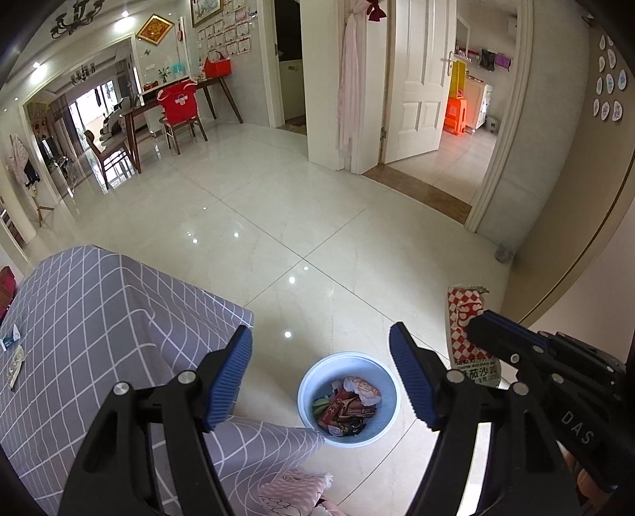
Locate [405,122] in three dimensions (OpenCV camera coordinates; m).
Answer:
(0.639, -1.059, 1.506)

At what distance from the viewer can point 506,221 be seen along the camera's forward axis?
1025 millimetres

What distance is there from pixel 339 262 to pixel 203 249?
28.08 inches

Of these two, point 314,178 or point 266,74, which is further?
point 266,74

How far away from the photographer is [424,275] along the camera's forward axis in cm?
104.0

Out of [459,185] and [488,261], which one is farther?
[459,185]

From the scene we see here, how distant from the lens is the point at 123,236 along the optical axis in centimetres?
132.6

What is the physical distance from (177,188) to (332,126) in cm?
127.8

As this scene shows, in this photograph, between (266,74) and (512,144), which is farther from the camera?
(266,74)

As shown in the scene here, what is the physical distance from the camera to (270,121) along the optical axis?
231.2 centimetres

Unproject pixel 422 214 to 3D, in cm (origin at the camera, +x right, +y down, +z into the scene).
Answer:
(60.6, -29.4, 131.7)

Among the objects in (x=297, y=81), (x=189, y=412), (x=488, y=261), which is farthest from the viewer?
(x=297, y=81)

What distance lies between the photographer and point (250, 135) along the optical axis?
2.27 metres

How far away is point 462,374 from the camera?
7.2cm

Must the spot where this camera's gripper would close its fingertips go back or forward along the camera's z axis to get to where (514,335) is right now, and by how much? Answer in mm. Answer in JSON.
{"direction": "back", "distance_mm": 33}

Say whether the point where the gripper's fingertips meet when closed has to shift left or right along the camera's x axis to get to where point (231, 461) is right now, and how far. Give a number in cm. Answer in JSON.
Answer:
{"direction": "left", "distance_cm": 7.2}

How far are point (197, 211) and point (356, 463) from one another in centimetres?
157.5

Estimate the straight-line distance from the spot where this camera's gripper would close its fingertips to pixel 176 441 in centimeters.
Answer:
9.5

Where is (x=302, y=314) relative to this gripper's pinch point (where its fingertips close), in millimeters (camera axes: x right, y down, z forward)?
(-66, 157, 809)

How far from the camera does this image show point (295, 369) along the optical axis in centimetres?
79.8

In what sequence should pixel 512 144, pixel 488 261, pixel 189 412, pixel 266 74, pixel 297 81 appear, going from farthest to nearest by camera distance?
pixel 297 81, pixel 266 74, pixel 488 261, pixel 512 144, pixel 189 412

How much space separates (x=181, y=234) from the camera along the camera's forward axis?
1.28 metres

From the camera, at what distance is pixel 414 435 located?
62.0 centimetres

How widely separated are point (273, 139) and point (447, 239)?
72.34 inches

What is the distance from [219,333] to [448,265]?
1.06 m

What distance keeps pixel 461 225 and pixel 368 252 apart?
2.124 ft

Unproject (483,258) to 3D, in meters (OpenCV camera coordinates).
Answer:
(0.879, -0.038, 1.097)
